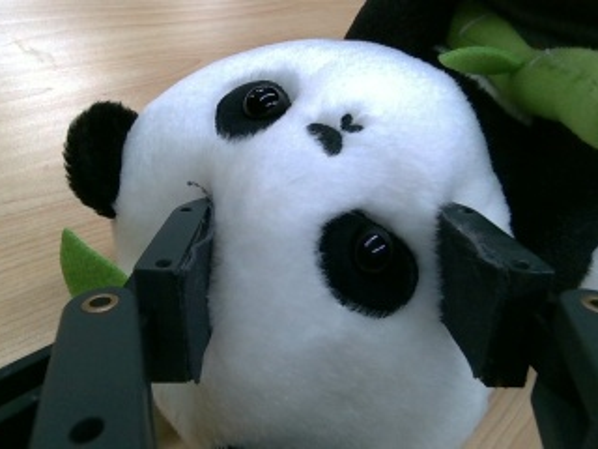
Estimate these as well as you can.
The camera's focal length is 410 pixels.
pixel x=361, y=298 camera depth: 80 mm
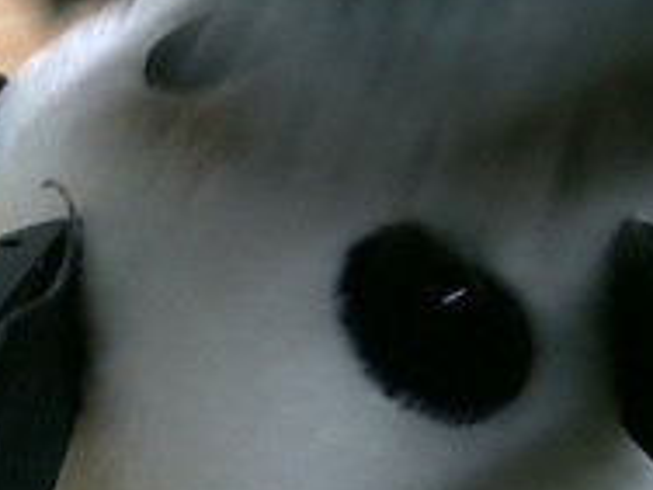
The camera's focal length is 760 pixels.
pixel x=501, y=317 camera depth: 88 mm
